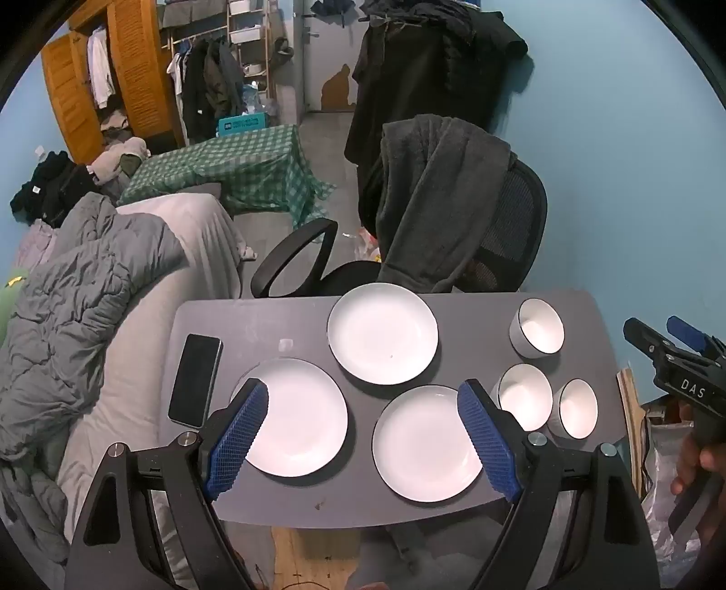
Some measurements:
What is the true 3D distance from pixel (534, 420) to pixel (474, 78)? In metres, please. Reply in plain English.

The distance from pixel (534, 420) to pixel (474, 78) is 0.971 meters.

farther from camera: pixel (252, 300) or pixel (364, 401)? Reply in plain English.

Seen from the camera, of pixel (252, 300) and pixel (364, 401) the further one is pixel (252, 300).

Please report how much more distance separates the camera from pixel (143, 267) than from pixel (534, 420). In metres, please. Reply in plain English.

Behind pixel (534, 420), at a greater camera distance, sits pixel (143, 267), by 0.294 meters.

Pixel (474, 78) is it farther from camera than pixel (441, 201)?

Yes.

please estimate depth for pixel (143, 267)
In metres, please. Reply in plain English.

Measured from the camera, pixel (143, 267) is 0.651 meters away.

